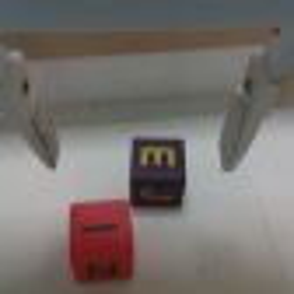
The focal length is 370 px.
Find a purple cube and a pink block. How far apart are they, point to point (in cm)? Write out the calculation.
Purple cube: pixel (162, 173), depth: about 22.4 cm
Pink block: pixel (103, 239), depth: about 19.1 cm
Gap in the image plane: about 4.5 cm
Depth gap = 22.4 - 19.1 = 3.3 cm
Distance = sqrt(gap in the image plane^2 + depth gap^2) = sqrt(4.5^2 + 3.3^2) = 5.6 cm
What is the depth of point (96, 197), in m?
0.25
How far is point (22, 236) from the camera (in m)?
0.23
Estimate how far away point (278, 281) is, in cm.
21.8
